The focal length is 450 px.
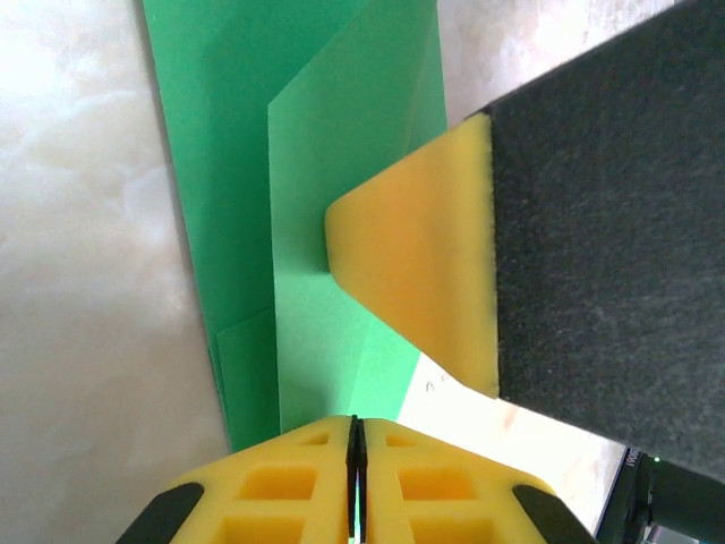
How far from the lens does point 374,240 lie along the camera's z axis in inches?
2.79

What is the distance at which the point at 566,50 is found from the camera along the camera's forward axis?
0.219m

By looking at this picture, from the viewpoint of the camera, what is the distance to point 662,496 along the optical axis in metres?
0.330

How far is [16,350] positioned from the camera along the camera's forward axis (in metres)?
0.067

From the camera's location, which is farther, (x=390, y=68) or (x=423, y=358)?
(x=423, y=358)

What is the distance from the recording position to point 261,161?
0.313 feet

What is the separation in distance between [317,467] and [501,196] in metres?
0.049

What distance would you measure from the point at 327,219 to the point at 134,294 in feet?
0.122

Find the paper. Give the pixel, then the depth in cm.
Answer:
[340,170], 8.6 cm

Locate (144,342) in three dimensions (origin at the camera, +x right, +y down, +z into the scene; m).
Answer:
(-0.038, 0.012, 0.081)

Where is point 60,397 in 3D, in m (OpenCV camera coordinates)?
(-0.048, 0.020, 0.071)

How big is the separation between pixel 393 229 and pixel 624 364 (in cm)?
3.4

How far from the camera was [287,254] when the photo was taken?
0.085 m

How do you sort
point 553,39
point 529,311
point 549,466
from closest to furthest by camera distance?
point 529,311, point 553,39, point 549,466

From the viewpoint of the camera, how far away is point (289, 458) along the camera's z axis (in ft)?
0.237

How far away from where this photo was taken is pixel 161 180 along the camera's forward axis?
8.1cm

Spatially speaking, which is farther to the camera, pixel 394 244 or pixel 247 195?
pixel 247 195
